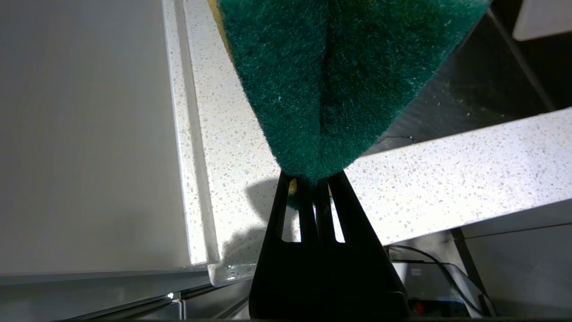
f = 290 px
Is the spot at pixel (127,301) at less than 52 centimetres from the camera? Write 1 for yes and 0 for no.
1
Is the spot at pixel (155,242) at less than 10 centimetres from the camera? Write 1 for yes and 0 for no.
0
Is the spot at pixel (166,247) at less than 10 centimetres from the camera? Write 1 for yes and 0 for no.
0
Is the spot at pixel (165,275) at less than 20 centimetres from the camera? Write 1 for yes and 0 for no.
0
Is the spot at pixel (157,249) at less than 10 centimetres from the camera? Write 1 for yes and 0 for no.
0
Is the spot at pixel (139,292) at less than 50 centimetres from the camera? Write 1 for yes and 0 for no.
1
